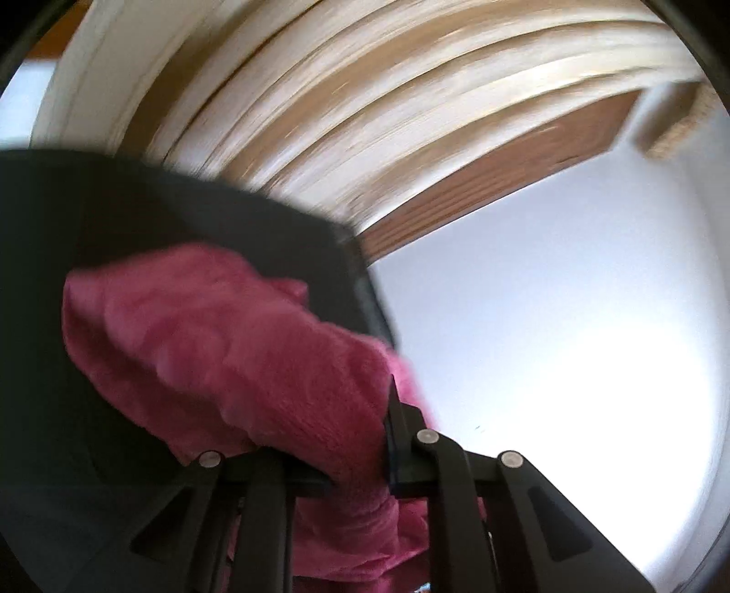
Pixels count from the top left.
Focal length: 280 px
Operator: closest to cam between the point at [203, 170] and the point at [604, 309]? Use a full sentence.
Robot: Comparing the point at [203, 170] with the point at [604, 309], the nearer to the camera is the point at [203, 170].
Operator: Looking at this photo, would you say the point at [568, 241] is nearer to the camera than the point at [396, 130]? Return a boolean.
Robot: false
Operator: The point at [210, 96] — depth (m)? Use a full sentence.
Robot: The depth at the point at [210, 96] is 0.24 metres.
Operator: what depth is the point at [582, 352] at
(Unit: m) Use a full sentence.
Robot: The estimated depth of the point at [582, 352] from the camera is 1.16 metres.
Operator: Say the depth of the point at [544, 320]. (Unit: m) Use a full sentence.
Robot: From where the picture was taken, the point at [544, 320] is about 1.28 metres away.
Operator: Measure the point at [582, 352] to the point at [544, 320], straight line. (Unit: m) Use a full sentence.
Robot: The point at [582, 352] and the point at [544, 320] sit about 0.30 metres from each other.
